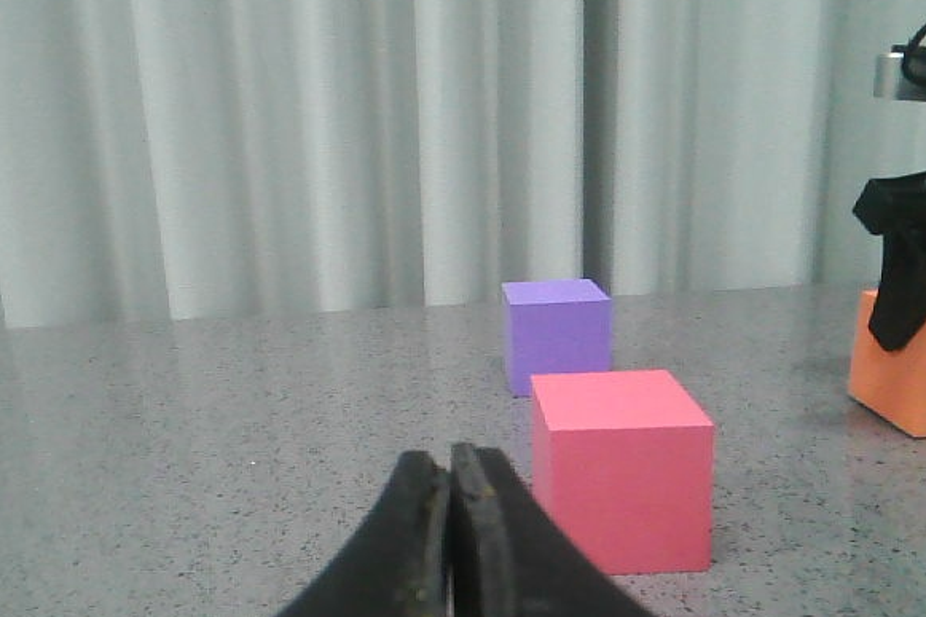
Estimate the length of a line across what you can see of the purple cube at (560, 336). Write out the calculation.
Actual size ≈ 6.5 cm
Opposite edges: (504, 338), (610, 336)
Size in the image = sqrt((610 - 504)^2 + (338 - 336)^2) = 106 px
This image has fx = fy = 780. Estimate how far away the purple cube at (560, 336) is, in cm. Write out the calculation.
Distance = focal length * actual size / size in the image = 780 * 6.5 / 106 = 47.8 cm
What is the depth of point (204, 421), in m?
0.472
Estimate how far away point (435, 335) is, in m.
0.630
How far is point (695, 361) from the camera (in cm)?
54.0
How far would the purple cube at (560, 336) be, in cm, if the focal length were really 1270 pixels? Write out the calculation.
Distance = focal length * actual size / size in the image = 1270 * 6.5 / 106 = 77.9 cm
